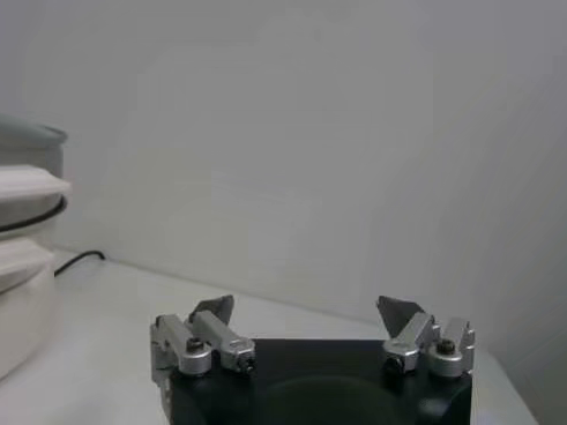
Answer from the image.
Out of the spot at pixel (178, 188) and the spot at pixel (476, 68), closest to the camera is the spot at pixel (476, 68).
The spot at pixel (65, 125) has a depth from the camera of 62.8 cm.
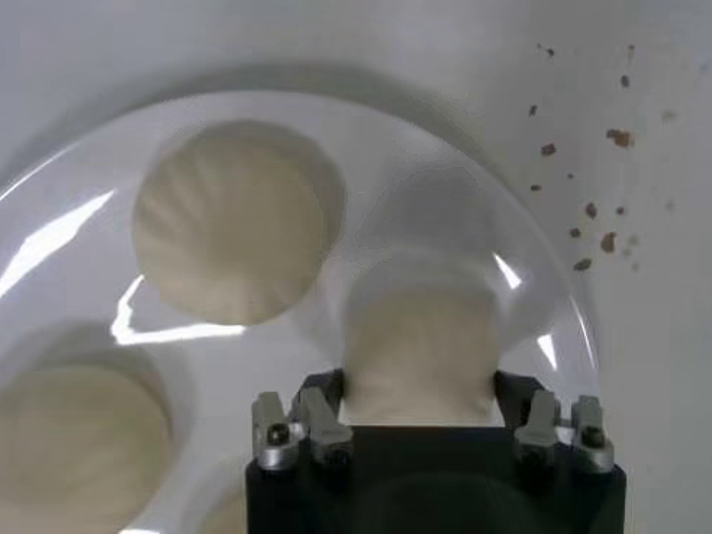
Out of the spot at pixel (672, 388) and the spot at pixel (158, 472), closest to the camera is the spot at pixel (158, 472).
The plate near (544, 253) has a depth from the camera of 22.0 cm.
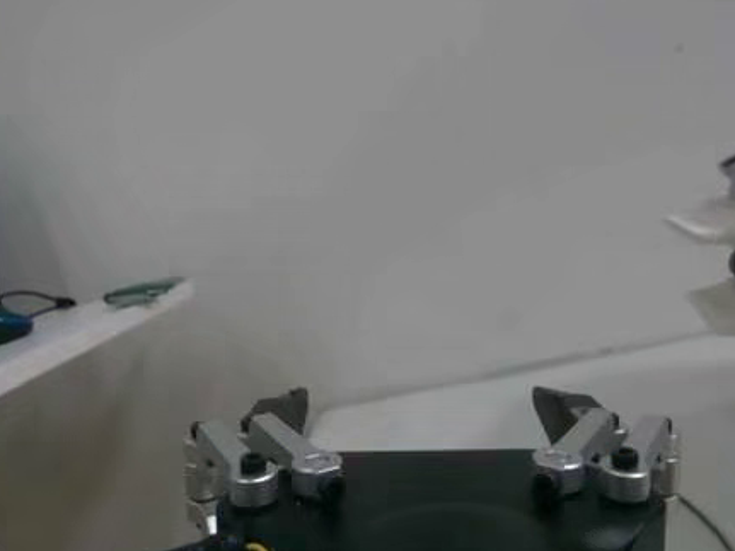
Out of the spot at pixel (628, 386) and the spot at pixel (266, 121), closest to the camera is the spot at pixel (628, 386).
The spot at pixel (272, 43) has a depth from the camera of 65.9 cm.
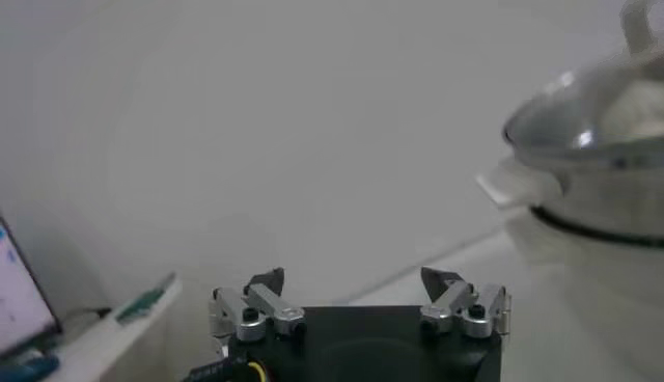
Out of the covered steamer near (597, 156) and the spot at pixel (354, 76), closest to the camera is the covered steamer near (597, 156).
The spot at pixel (397, 189) has a depth from the camera of 59.7 cm.
